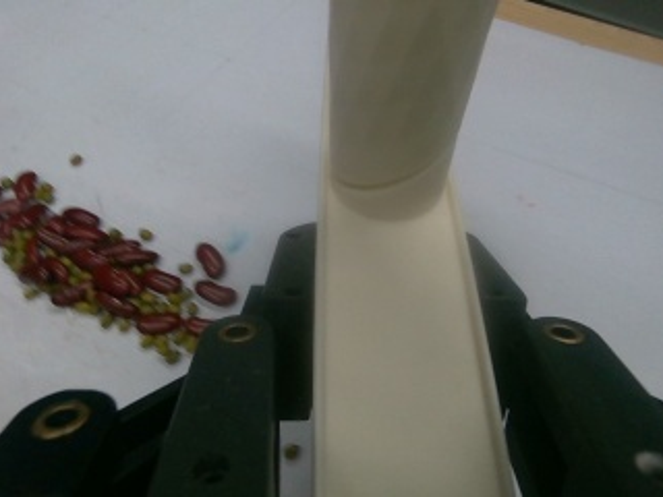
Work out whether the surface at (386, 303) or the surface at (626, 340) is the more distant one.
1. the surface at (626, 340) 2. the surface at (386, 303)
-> 1. the surface at (626, 340)
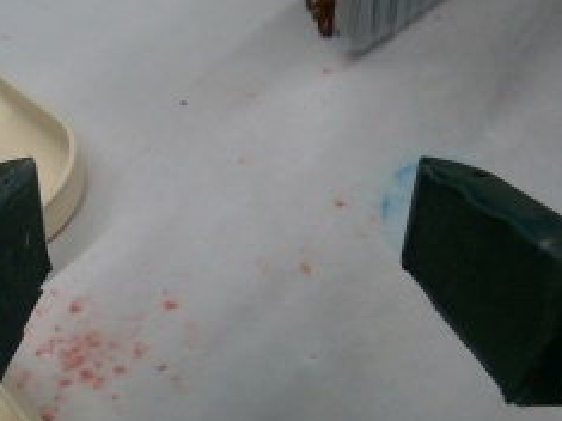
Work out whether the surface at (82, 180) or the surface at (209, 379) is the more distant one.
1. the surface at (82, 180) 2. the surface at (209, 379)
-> 1. the surface at (82, 180)
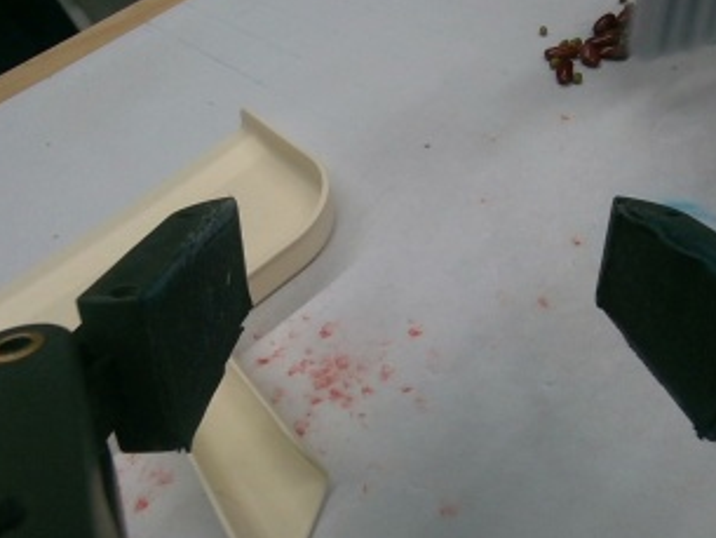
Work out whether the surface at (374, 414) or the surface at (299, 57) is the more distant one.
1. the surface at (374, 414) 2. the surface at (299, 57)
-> 2. the surface at (299, 57)
